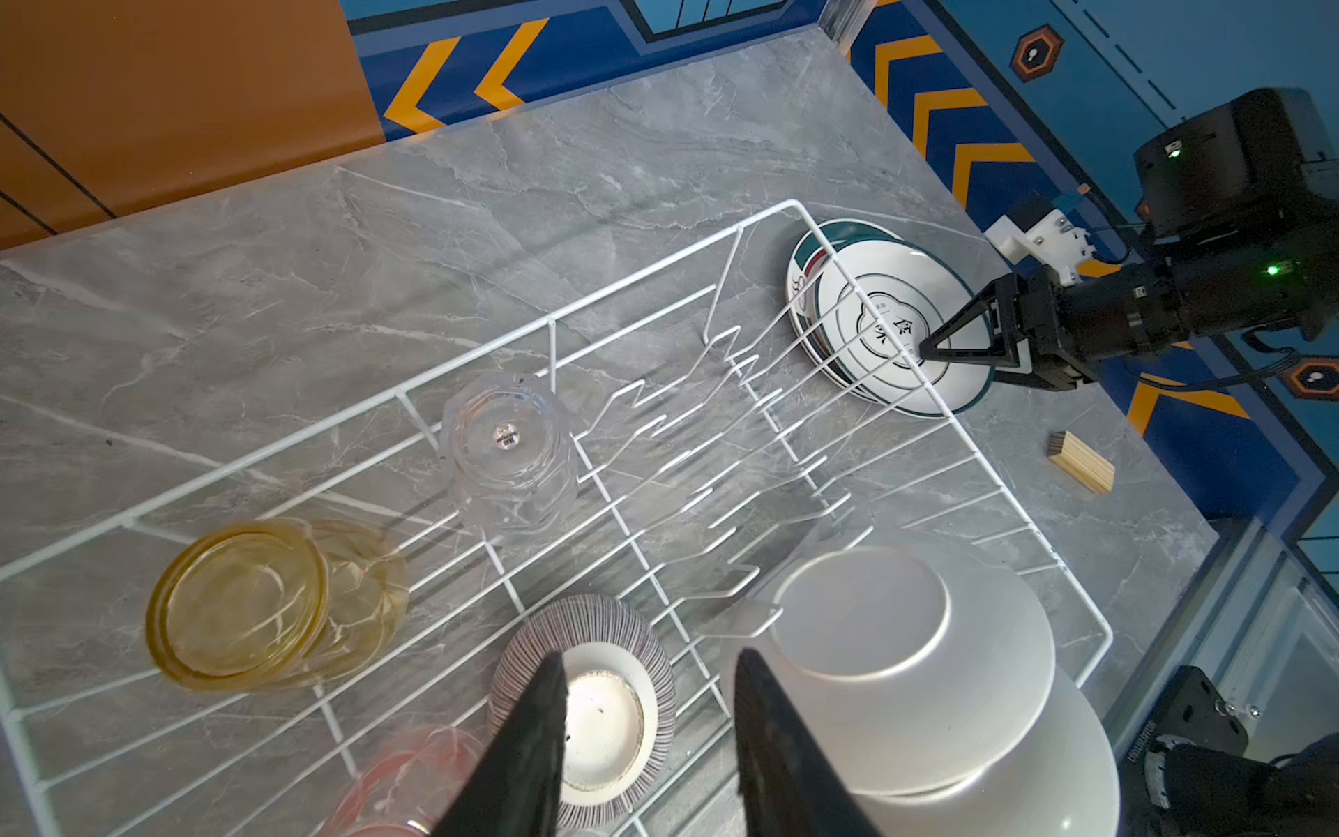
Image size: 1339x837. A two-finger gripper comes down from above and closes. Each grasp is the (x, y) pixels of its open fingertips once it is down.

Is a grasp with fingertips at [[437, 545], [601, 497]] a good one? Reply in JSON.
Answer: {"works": false, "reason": "slips"}

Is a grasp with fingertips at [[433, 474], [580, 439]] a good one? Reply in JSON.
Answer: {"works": true}

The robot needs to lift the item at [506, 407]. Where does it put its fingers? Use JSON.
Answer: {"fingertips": [[426, 478], [587, 439]]}

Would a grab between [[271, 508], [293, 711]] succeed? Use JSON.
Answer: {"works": true}

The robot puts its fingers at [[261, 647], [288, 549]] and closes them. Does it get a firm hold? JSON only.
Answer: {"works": false, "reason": "too_narrow"}

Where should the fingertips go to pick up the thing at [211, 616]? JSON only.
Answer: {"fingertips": [[289, 715], [306, 498]]}

